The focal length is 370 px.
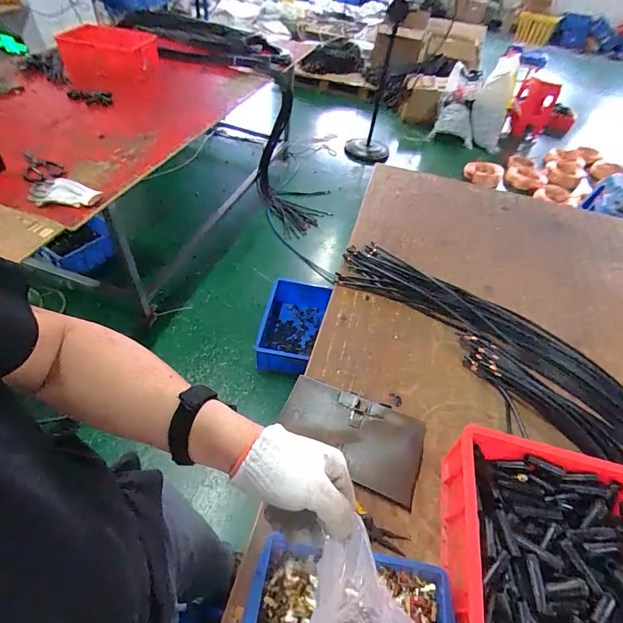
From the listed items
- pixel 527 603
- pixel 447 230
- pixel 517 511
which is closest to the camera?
pixel 527 603

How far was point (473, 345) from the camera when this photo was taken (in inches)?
38.04

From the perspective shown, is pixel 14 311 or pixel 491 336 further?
pixel 491 336

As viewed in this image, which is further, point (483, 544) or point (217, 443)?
point (483, 544)

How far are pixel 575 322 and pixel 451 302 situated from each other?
0.396 m

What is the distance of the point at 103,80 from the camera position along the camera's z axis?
1.808 metres

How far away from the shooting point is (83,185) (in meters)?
1.230

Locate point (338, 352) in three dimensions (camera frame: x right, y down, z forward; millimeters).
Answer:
(69, 103, 932)

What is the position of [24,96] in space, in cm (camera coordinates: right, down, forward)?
(-130.0, -97.3, 166.9)

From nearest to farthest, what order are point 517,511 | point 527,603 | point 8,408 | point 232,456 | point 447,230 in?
point 8,408
point 232,456
point 527,603
point 517,511
point 447,230

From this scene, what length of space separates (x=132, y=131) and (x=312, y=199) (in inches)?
54.52

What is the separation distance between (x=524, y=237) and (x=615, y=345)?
461 mm

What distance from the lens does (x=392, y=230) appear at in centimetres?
127.1

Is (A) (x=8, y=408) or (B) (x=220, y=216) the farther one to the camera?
(B) (x=220, y=216)

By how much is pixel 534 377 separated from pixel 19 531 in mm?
1019

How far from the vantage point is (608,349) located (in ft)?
3.462

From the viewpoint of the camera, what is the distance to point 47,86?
171.3cm

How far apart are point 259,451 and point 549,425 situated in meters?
0.804

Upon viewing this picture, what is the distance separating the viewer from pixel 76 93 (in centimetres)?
169.6

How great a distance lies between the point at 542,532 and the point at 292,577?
16.28 inches

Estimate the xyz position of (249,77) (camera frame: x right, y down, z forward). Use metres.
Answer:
(-0.342, -1.291, 2.032)

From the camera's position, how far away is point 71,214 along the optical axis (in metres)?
1.162

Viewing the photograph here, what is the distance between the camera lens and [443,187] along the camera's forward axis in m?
1.443
